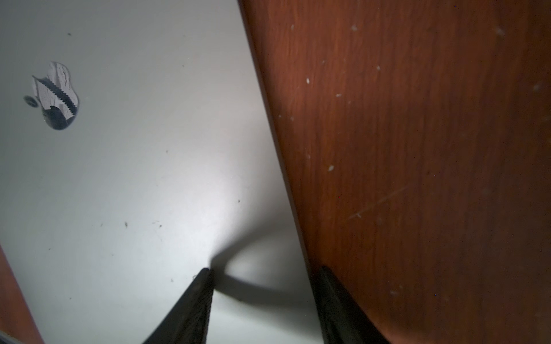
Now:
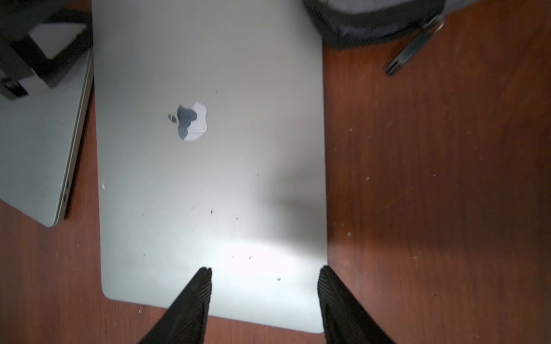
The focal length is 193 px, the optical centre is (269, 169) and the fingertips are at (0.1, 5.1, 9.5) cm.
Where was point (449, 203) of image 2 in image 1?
[468, 217]
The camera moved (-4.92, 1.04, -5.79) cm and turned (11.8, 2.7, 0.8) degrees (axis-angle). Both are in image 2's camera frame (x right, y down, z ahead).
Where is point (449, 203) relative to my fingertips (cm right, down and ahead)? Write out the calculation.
Match in image 1: (468, 217)
Lens distortion: small
Without the rotation = (468, 217) rotated by (-11.8, -2.7, -0.8) degrees = (464, 256)
Parallax in y = 256 − 203 = 53 px
Pixels from centre = 256 − 169 = 87 px
Depth = (focal length × move down − pixels from centre × move ahead) / parallax = (193 × 1.04 − 87 × (-5.79)) / 53 = (200.72 − (-503.73)) / 53 = 704.45 / 53 = 13.3 cm
Right of the camera ≈ 12.4 cm
Down from the camera ≈ 2.1 cm
From the fingertips = (right, down, depth) − fingertips = (12.4, 2.1, 13.3) − (0.1, 5.1, 9.5) = (12.3, -3.0, 3.8) cm
Would closing now pinch that exact spot? no
